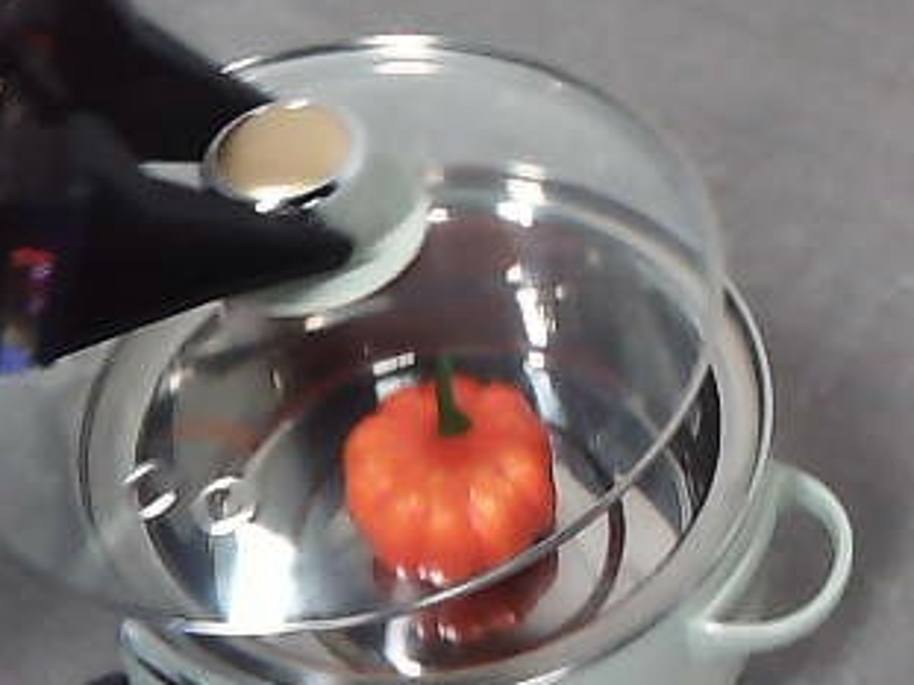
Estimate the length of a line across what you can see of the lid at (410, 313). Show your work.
Physical size: about 24.7 cm
Endpoints: (132, 612), (609, 101)
Size in pixels = sqrt((609 - 132)^2 + (612 - 101)^2) = 699 px
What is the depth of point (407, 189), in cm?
41.7
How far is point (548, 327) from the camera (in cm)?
53.9
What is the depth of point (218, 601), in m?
0.46
